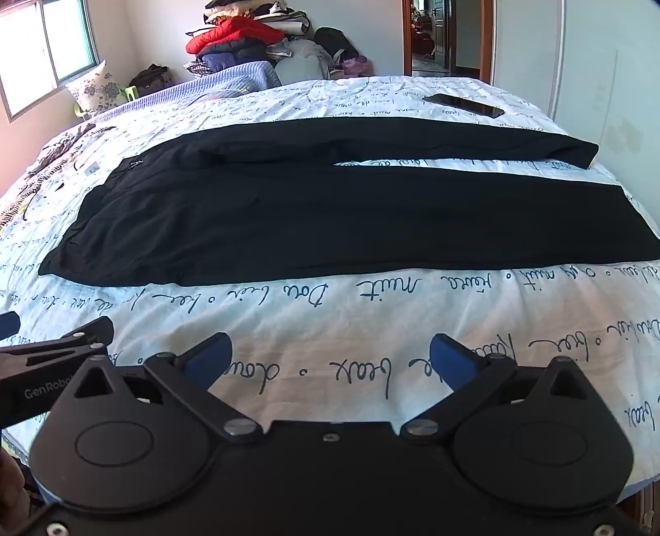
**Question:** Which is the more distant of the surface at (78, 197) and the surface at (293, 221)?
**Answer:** The surface at (78, 197).

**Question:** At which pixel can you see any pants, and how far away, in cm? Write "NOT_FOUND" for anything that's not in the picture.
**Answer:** (330, 219), 27 cm

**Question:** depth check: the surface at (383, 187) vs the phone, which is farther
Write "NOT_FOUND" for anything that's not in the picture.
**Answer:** The phone.

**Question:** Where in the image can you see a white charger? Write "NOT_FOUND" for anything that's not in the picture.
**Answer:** NOT_FOUND

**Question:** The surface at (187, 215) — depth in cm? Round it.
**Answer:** Approximately 30 cm.

